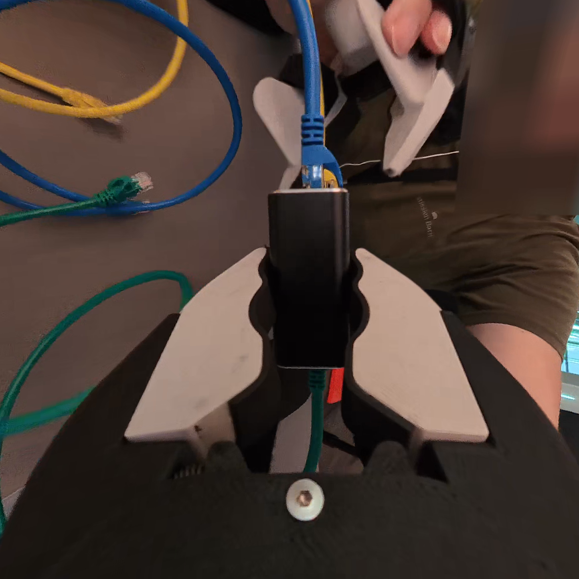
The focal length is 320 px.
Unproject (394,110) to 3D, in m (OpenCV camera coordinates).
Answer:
(0.051, -0.086, 0.146)

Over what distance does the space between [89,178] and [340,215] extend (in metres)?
0.271

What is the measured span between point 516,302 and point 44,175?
0.519 metres

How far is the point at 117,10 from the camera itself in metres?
0.284

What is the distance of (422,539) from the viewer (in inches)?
1.81

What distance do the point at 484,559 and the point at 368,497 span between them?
0.054 ft

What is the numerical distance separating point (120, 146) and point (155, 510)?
1.070 ft

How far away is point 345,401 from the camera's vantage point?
0.074 m

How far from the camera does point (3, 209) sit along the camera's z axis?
0.250 m

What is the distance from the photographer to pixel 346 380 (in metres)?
0.073

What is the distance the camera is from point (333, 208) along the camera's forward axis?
0.335 feet

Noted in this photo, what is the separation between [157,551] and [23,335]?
0.289 metres

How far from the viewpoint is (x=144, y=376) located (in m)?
0.078

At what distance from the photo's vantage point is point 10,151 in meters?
0.248

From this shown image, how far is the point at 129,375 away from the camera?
0.079 m

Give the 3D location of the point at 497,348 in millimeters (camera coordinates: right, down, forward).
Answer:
(256, 71, 377)

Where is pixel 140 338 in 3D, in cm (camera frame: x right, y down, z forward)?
(-14.6, 4.7, 34.1)
